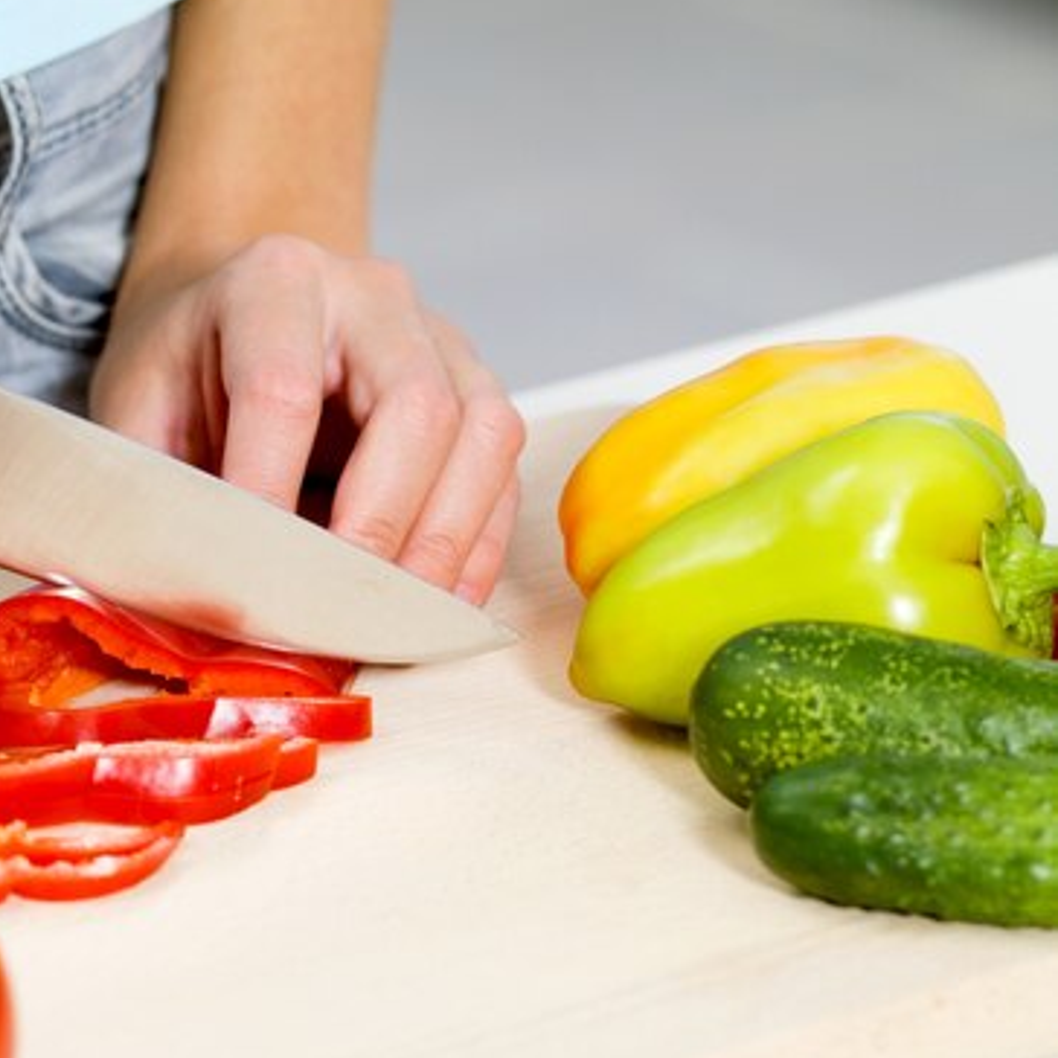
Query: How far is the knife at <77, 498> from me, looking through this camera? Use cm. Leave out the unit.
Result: 104.4
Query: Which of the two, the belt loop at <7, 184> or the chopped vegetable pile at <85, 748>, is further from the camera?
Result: belt loop
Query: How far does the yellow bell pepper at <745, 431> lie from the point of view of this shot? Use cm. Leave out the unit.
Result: 110.9
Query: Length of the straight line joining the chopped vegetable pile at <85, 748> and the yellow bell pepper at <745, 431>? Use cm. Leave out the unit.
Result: 20.1
